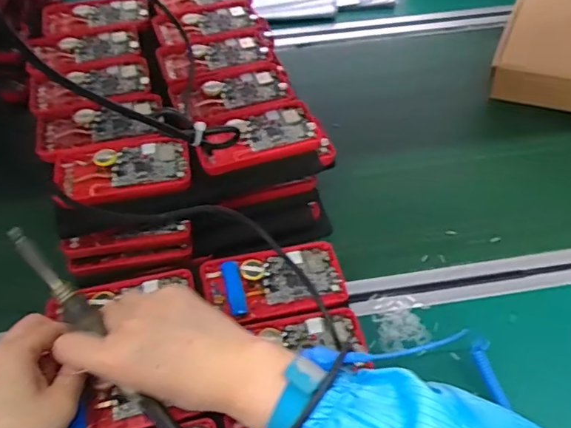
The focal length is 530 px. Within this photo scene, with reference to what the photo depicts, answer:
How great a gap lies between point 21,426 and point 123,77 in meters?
0.362

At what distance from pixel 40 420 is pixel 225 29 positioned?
0.450 meters

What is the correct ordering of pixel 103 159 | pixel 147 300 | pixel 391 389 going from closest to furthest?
pixel 391 389 < pixel 147 300 < pixel 103 159

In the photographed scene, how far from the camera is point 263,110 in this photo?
54.3 centimetres

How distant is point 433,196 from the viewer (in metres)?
0.702

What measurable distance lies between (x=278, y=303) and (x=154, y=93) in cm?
25.9

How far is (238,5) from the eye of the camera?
2.134 feet

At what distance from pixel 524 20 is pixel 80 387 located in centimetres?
67.2

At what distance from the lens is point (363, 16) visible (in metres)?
0.844

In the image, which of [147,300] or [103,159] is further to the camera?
[103,159]

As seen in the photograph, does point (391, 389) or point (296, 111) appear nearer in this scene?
point (391, 389)

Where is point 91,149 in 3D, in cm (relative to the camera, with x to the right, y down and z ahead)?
(-18.9, -6.3, 51.4)

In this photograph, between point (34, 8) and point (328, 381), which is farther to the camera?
point (34, 8)

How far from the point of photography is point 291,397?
307 millimetres

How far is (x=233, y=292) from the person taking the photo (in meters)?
0.447

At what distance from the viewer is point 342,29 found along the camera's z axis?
83.0 cm

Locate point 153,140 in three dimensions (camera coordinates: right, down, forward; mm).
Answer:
(-128, -72, 512)

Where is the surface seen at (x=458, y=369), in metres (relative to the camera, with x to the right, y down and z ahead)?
(0.161, 0.145, 0.487)

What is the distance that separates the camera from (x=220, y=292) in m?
0.465

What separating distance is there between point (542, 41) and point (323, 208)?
14.15 inches

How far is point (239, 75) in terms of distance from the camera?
1.879 ft

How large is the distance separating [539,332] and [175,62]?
469 millimetres

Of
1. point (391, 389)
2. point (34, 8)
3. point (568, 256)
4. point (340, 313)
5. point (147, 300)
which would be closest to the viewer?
point (391, 389)
